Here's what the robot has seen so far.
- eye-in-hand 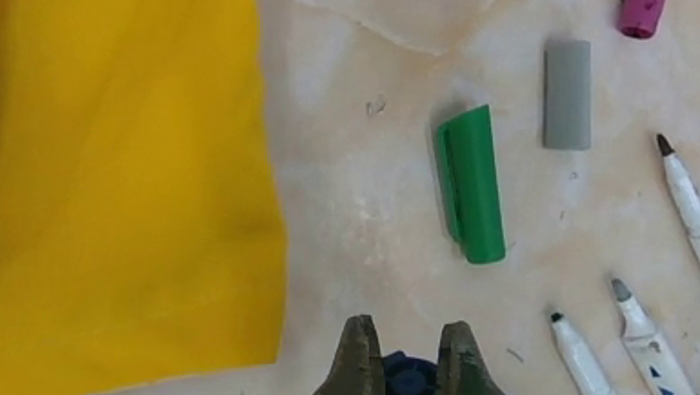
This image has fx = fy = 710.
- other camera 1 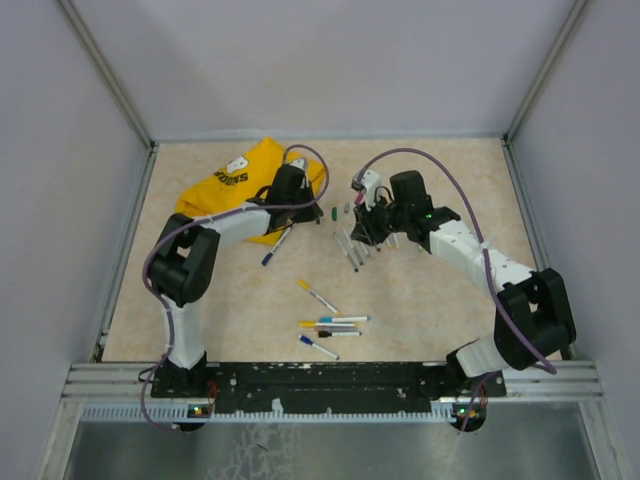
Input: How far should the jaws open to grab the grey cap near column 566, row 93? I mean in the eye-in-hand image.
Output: 0.5 inches
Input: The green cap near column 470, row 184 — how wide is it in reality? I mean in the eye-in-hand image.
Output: 0.6 inches
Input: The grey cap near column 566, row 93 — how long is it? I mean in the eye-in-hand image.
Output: 1.2 inches
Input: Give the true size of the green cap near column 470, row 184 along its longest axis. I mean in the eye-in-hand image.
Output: 1.6 inches
